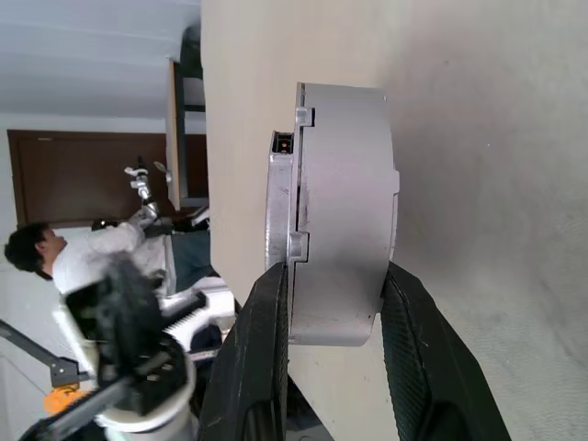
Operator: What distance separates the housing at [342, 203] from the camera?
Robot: 8.6 cm
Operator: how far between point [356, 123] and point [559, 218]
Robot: 5.9 cm
